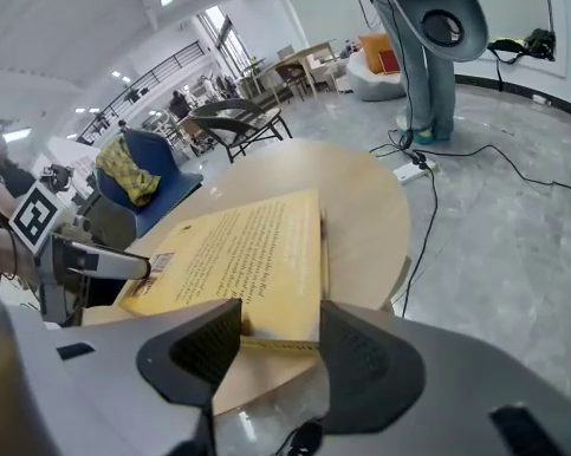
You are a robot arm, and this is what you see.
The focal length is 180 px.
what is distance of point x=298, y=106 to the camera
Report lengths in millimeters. 2312 mm
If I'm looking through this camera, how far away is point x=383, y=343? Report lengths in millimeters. 64 mm
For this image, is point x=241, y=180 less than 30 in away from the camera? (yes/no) yes
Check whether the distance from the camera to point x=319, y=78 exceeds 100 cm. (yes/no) yes
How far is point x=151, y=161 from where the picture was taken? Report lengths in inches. 31.6 in
